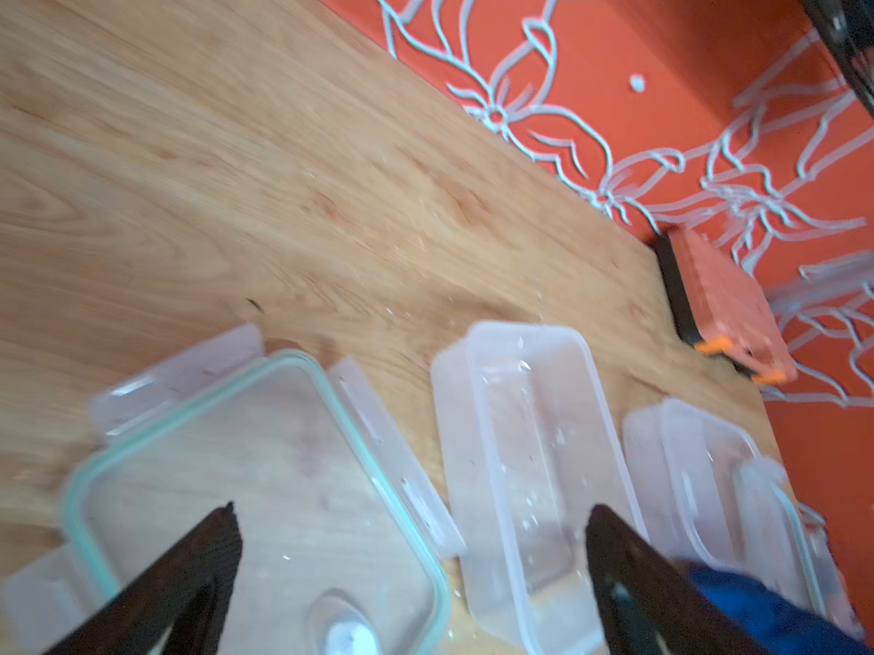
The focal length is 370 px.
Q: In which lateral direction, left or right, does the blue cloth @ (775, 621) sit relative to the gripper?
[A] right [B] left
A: A
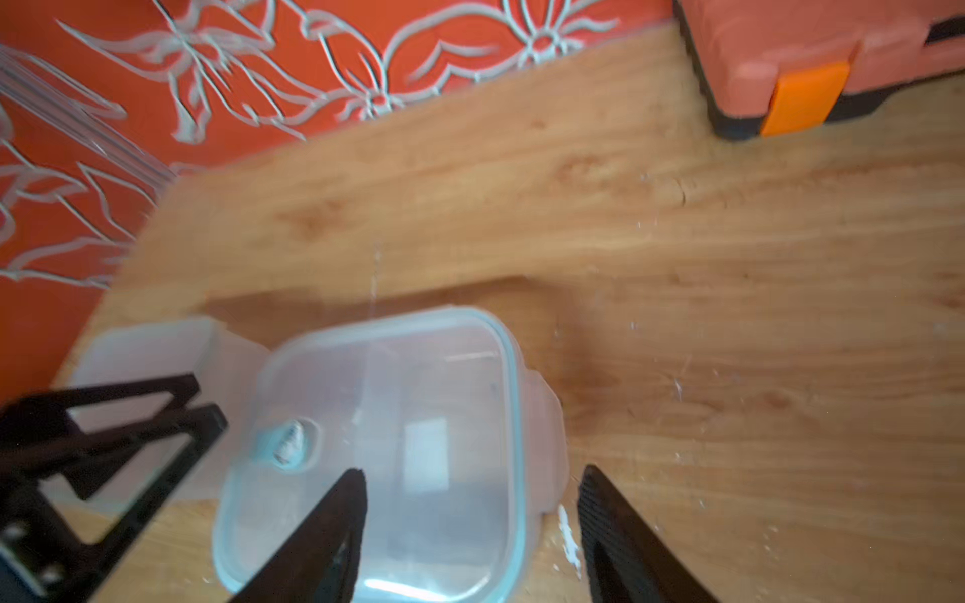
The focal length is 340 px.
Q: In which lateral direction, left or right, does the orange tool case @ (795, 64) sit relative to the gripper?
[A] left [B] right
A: B
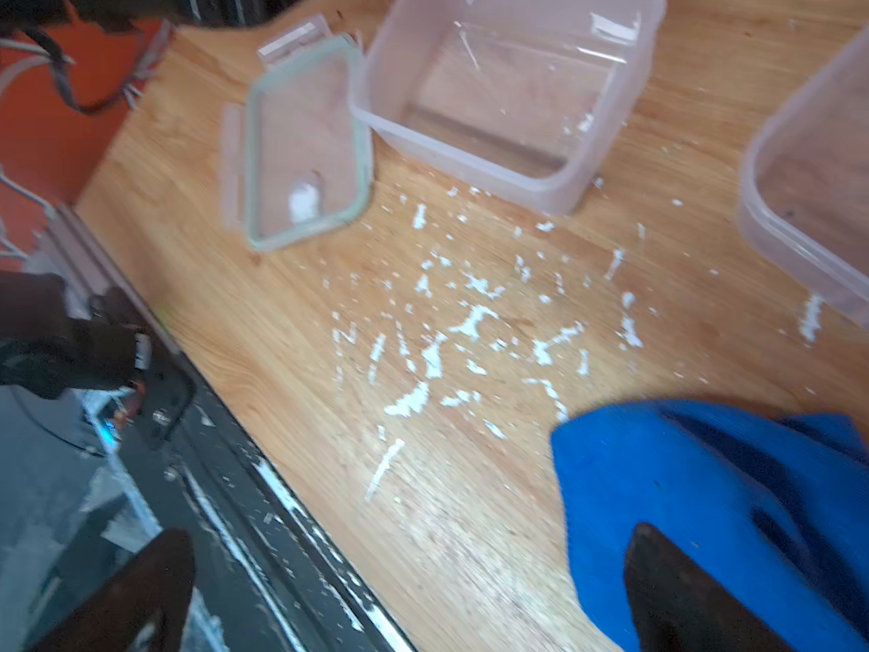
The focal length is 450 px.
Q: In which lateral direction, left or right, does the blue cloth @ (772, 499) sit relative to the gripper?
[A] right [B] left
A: A
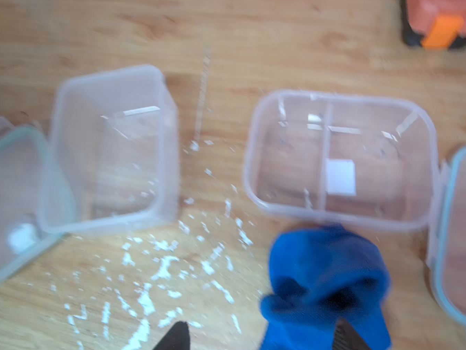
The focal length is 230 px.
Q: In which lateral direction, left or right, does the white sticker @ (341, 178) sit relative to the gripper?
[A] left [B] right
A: B
